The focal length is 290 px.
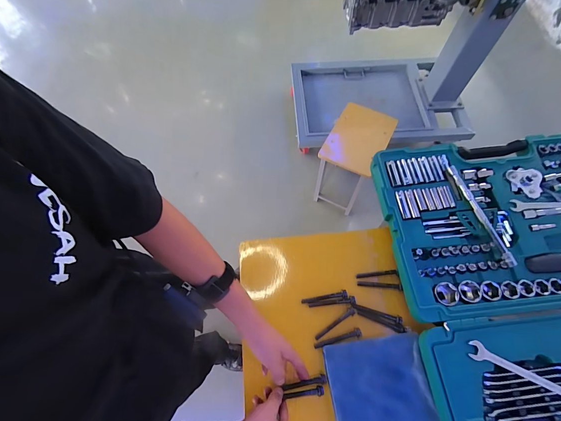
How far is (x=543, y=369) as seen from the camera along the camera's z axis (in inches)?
18.34

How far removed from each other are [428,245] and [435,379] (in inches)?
9.39

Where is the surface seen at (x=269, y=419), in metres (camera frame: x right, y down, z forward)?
(-0.017, 0.318, 0.428)

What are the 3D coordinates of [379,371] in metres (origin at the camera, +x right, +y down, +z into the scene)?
(0.181, 0.293, 0.513)

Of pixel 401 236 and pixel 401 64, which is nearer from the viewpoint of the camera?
pixel 401 236

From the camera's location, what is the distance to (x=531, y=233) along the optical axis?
0.562m

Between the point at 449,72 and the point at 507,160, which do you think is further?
the point at 449,72

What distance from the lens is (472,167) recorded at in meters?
0.630

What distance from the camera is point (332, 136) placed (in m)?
1.211

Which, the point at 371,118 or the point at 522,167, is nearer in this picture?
the point at 522,167

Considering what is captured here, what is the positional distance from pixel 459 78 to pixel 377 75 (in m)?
0.435

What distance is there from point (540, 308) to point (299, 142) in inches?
49.64

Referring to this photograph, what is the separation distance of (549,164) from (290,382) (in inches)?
28.31

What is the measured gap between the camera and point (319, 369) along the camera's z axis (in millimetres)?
523

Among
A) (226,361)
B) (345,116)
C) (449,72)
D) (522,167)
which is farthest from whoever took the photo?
(449,72)

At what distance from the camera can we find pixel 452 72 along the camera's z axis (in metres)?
1.413

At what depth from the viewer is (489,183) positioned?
24.11 inches

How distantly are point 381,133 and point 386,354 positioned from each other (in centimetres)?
96.0

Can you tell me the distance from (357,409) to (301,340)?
0.478ft

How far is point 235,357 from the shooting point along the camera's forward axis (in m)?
1.158

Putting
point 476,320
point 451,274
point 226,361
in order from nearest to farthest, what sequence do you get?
1. point 476,320
2. point 451,274
3. point 226,361

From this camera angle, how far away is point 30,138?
0.749ft

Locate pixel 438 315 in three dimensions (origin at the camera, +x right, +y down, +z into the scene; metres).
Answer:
(0.277, 0.185, 0.497)
